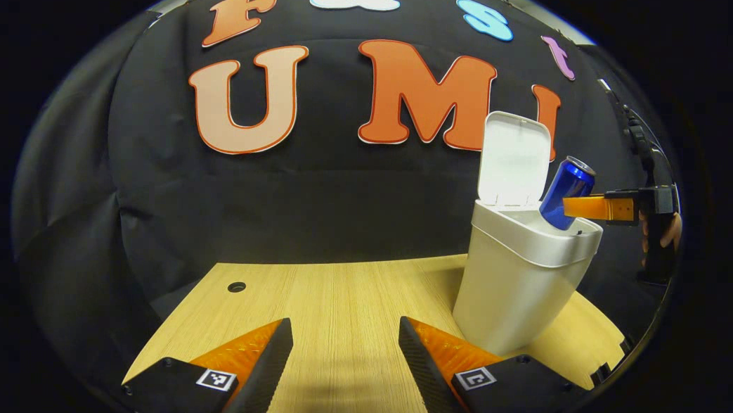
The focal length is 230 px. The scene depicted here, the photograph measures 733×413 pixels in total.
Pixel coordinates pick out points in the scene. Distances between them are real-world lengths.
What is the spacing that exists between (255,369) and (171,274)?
0.666 metres

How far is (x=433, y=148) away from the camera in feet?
1.729

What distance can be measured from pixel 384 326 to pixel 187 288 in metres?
0.596

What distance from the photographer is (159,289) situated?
1.359 feet

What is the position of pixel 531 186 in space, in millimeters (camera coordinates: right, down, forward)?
(367, -59, 401)

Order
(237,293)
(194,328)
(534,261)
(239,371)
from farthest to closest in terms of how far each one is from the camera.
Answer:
(237,293), (194,328), (534,261), (239,371)

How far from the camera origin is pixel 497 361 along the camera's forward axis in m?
0.070

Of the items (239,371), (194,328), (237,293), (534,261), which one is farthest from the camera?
(237,293)

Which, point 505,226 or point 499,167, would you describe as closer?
point 505,226

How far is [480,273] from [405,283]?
239mm

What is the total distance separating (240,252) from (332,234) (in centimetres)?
27.2

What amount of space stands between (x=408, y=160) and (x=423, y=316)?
1.306ft

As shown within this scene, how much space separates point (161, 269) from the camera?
0.423 metres

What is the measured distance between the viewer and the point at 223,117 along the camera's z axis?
1.345 feet

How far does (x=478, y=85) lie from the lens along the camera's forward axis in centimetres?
46.4

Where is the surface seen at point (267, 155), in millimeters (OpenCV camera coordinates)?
(-226, -138, 476)

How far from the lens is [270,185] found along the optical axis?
50.7cm

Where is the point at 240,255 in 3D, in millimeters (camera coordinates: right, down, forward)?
(-363, 157, 565)

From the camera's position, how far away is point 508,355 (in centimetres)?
27.3

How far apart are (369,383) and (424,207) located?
0.474 m

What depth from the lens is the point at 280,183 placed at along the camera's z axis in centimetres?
51.0

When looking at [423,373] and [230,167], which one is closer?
[423,373]
